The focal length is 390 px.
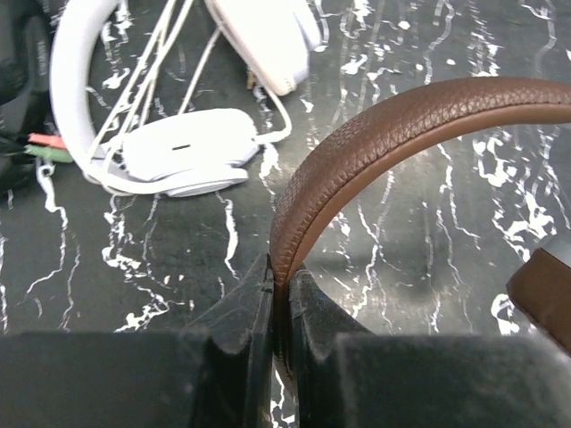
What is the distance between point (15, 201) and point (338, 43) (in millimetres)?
288

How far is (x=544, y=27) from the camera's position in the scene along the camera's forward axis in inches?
12.47

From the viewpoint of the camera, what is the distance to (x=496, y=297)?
12.72 inches

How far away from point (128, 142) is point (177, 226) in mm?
85

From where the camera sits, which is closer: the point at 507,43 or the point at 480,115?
the point at 480,115

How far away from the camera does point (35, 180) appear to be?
0.31 metres

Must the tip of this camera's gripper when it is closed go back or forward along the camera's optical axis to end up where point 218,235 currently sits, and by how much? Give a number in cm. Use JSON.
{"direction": "forward", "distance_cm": 16.3}

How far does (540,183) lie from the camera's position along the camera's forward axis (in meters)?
0.32

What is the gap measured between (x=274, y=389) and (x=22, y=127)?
274 mm

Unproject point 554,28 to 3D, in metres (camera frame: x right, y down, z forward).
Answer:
(0.224, -0.154, 0.317)

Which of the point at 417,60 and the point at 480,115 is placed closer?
the point at 480,115

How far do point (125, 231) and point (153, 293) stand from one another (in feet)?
0.18

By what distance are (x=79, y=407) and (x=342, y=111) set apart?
30.6 centimetres

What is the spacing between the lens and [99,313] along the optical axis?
0.31 meters

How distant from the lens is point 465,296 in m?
0.32

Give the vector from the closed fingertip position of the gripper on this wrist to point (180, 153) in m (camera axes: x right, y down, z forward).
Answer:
(-0.062, -0.056, 0.086)

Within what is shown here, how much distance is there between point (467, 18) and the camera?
1.031 ft

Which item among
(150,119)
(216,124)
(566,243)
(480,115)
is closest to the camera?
(480,115)

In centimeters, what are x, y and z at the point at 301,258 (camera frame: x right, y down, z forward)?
(0.5, 1.3, 11.4)

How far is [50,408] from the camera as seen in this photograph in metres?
0.03

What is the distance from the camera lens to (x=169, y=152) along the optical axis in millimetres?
235

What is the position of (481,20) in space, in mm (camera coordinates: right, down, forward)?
(161, -159, 315)

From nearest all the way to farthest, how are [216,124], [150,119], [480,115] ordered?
1. [480,115]
2. [216,124]
3. [150,119]

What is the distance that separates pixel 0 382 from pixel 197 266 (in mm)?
287

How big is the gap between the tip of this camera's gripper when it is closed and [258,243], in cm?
16.6

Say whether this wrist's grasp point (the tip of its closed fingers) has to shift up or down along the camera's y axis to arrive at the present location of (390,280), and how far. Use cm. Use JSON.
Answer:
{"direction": "down", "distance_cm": 3.6}
